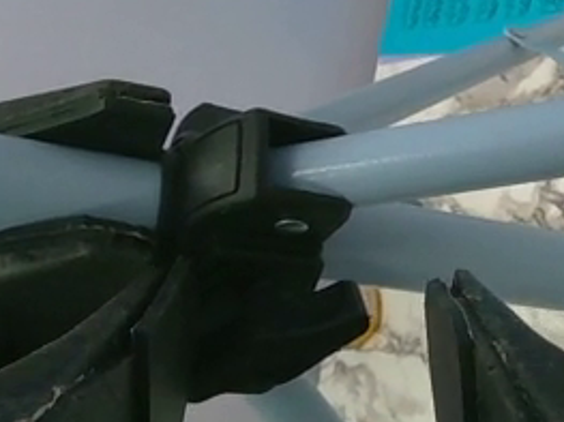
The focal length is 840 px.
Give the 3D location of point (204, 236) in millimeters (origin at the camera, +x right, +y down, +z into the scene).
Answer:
(-13, 4, 150)

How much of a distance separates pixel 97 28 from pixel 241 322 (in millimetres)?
593

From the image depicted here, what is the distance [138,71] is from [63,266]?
0.59m

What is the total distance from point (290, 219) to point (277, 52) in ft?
2.02

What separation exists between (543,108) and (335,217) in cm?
4.0

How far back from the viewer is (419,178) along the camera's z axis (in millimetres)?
141

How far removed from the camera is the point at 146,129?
15.6 centimetres

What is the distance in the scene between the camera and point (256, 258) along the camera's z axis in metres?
0.15

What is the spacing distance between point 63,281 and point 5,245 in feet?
0.04

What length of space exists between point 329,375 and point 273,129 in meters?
0.59

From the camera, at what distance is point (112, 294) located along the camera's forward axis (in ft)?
0.51

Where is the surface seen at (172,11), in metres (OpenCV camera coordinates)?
(-0.092, -0.169, 0.717)

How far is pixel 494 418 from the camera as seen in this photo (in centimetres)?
9.2

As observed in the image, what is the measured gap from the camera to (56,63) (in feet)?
2.28

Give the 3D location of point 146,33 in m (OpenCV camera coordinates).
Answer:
(-0.113, -0.150, 0.712)

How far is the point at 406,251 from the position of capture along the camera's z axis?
0.17m

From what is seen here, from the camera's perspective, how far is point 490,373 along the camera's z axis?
96 mm

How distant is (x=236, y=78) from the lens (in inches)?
29.09
